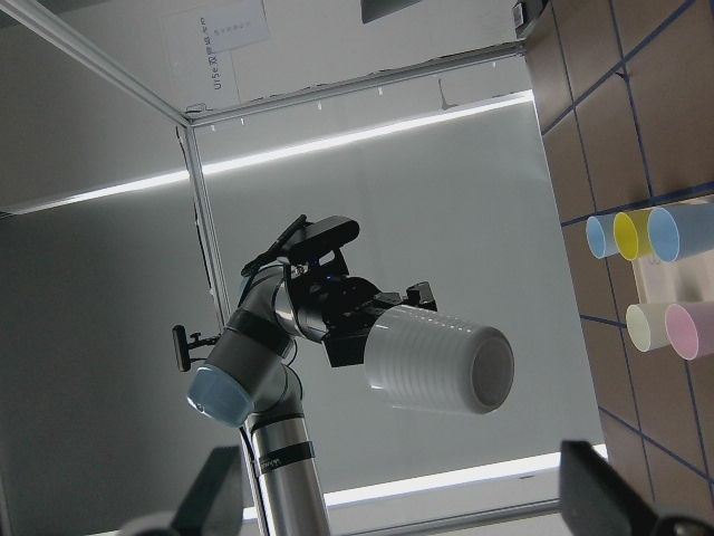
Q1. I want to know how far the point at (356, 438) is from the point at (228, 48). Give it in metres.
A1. about 1.950 metres

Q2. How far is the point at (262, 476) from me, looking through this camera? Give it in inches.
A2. about 25.8 inches

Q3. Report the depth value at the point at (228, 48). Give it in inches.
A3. about 97.7 inches

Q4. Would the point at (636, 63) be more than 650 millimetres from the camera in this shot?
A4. yes

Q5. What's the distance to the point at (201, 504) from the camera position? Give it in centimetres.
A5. about 11.4 centimetres

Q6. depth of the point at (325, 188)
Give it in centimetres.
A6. about 241.1 centimetres

